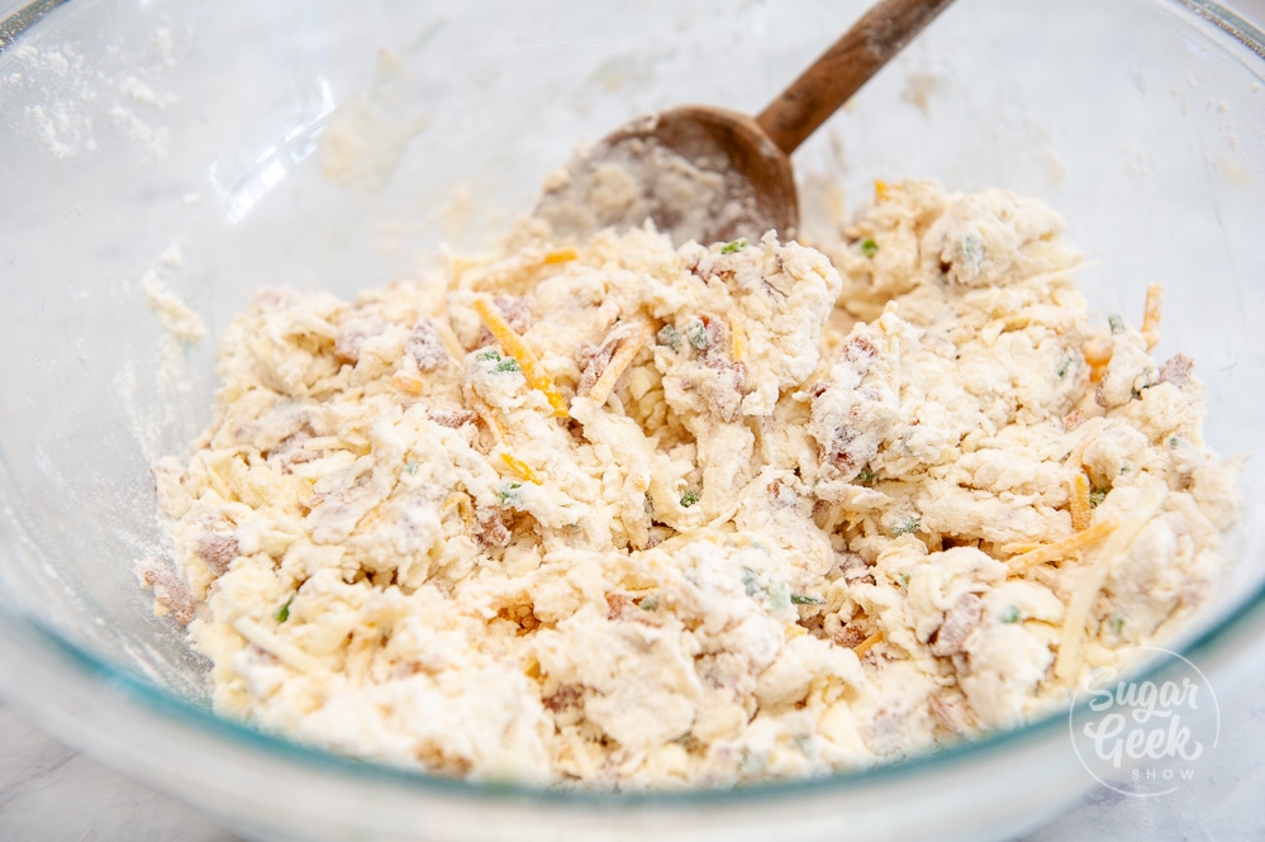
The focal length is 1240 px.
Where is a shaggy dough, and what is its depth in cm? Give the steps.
Position in the image: (692, 502)
Endpoints: (152, 570), (1223, 464)
Span in the image = sqrt((1223 - 152)^2 + (570 - 464)^2) = 1076 px
Actual span: about 21.1 cm
Depth = focal length * actual span / span in the image = 1240 * 21.1 / 1076 = 24.3 cm
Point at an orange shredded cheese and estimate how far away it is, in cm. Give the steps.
Position in the image: (521, 355)
Endpoints: (478, 299), (566, 415)
Span in the image = sqrt((566 - 478)^2 + (415 - 299)^2) = 146 px
Actual span: about 3.1 cm
Depth = focal length * actual span / span in the image = 1240 * 3.1 / 146 = 26.3 cm
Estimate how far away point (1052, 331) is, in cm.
26.6
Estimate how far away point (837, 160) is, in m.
0.339
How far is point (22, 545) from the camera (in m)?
0.229
